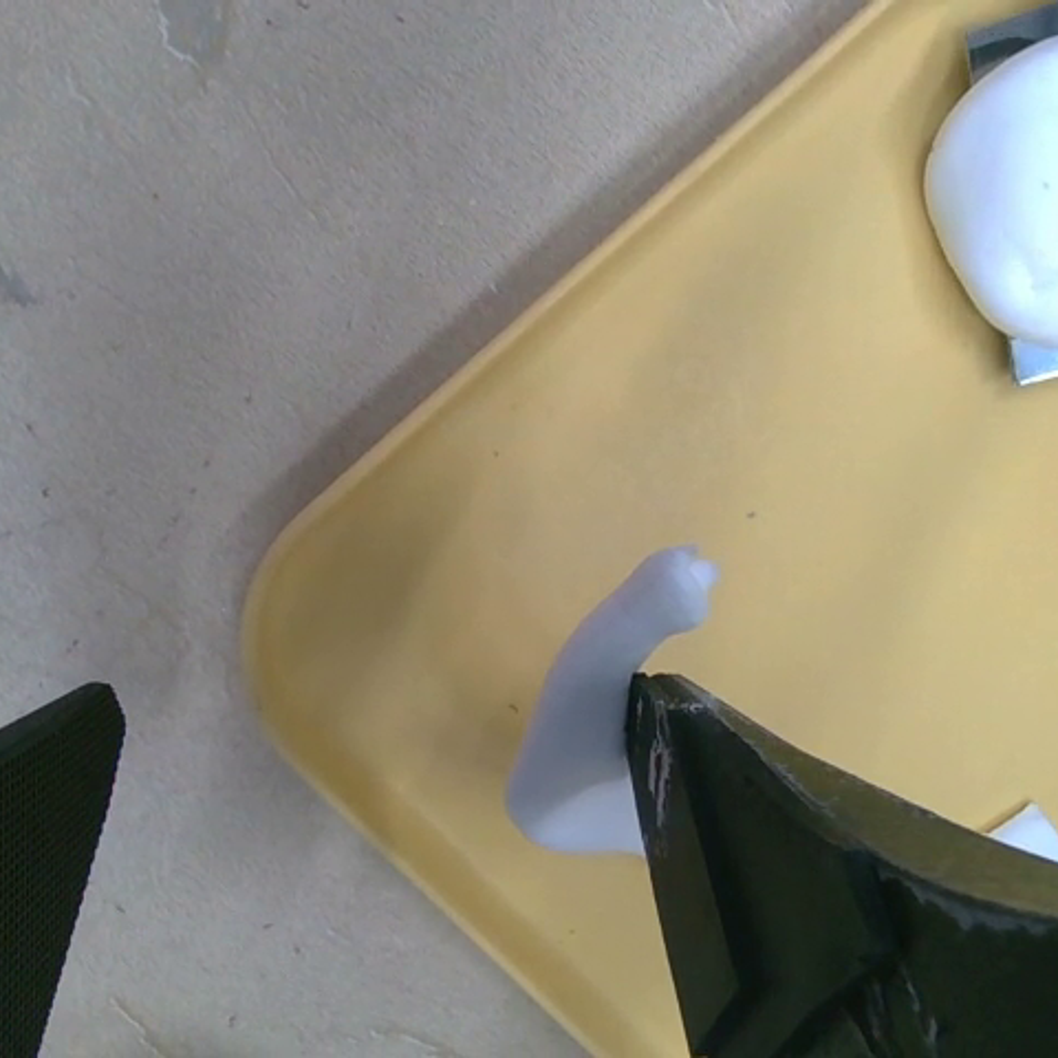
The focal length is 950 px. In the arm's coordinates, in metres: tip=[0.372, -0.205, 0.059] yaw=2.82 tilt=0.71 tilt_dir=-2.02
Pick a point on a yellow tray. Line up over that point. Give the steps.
Yellow tray: pixel (1034, 607)
Where the gripper would land: (369, 625)
Error right in the picture ~ 0.154 m
Error up in the picture ~ 0.001 m
Picture right, in the arm's axes = (cos(yaw), sin(yaw)) = (cos(2.82), sin(2.82)) = (-0.949, 0.316)
Picture up, in the arm's axes = (-sin(yaw), cos(yaw)) = (-0.316, -0.949)
Move = error right * picture right + error up * picture up = 0.154 * (-0.949, 0.316) + 0.001 * (-0.316, -0.949) = (-0.146, 0.048) m
New position = tip + move = (0.372, -0.205) + (-0.146, 0.048) = (0.226, -0.157) m
Length of the move = sqrt((-0.146)**2 + 0.048**2) = 0.154 m
Lined up before the move (within 0.02 m)? 0.154 >= 0.02, so no
